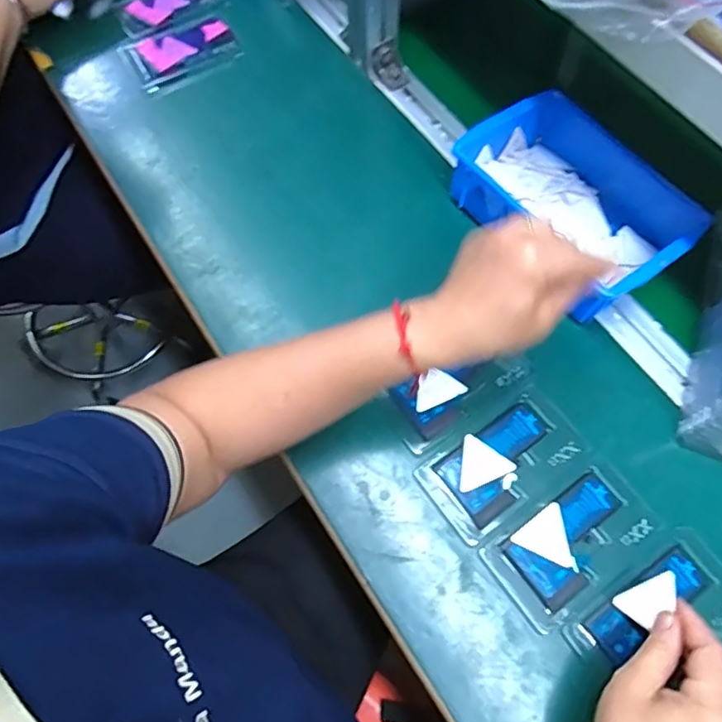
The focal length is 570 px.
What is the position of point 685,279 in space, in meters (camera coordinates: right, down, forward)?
(0.299, -0.075, 0.520)

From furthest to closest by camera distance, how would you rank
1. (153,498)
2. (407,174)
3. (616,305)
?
1. (407,174)
2. (616,305)
3. (153,498)

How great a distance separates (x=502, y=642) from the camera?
413 mm

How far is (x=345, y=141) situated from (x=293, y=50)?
0.12 meters

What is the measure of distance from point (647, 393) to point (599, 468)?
8.8 centimetres

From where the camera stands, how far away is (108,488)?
294mm

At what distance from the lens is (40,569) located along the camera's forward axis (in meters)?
0.22

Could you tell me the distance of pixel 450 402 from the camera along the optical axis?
477 millimetres

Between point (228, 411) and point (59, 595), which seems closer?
point (59, 595)

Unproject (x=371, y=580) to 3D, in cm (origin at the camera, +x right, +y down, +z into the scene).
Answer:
(0.8, 16.5, 43.0)

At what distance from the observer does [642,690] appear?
344 millimetres

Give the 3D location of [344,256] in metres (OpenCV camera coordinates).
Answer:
(-0.017, -0.107, 0.583)

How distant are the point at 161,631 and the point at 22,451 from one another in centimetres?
10.6

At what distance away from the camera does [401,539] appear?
442 mm

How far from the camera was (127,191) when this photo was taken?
22.49 inches

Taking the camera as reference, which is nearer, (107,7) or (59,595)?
(59,595)

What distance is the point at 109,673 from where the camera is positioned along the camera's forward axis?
21.7cm

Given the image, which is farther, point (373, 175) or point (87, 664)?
point (373, 175)

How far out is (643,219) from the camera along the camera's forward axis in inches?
21.04

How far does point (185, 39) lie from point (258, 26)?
8.4 cm

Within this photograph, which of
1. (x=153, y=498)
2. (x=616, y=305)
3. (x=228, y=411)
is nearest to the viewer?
(x=153, y=498)

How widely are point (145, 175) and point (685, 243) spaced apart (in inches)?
19.93

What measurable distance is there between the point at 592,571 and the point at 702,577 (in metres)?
0.08
